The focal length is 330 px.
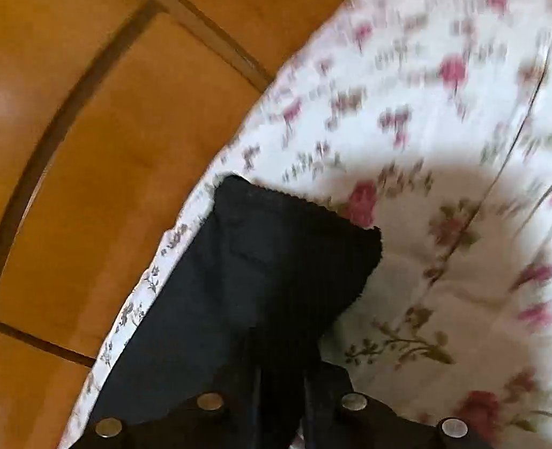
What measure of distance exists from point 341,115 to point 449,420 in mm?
181

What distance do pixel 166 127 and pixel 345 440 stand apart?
308mm

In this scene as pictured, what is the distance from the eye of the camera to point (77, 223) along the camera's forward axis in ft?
0.932

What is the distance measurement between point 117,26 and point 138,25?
21 mm

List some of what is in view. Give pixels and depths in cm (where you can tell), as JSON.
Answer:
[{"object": "floral sheet", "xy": [522, 143], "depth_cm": 10.7}, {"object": "pants", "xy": [275, 266]}]

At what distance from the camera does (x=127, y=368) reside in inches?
8.04

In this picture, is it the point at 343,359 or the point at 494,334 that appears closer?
the point at 494,334

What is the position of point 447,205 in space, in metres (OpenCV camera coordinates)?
(0.071, -0.009, 0.122)

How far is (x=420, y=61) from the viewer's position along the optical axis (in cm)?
17.5

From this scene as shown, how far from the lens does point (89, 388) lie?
0.281m

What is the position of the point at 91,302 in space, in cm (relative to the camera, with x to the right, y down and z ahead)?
(-20.2, 8.3, 31.0)

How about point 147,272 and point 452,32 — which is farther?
point 147,272

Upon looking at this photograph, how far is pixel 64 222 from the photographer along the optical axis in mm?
276

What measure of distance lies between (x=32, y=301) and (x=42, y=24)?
0.921 feet

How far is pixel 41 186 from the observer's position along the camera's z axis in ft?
0.835

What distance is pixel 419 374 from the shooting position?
0.317 ft

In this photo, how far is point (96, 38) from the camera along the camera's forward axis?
9.39 inches
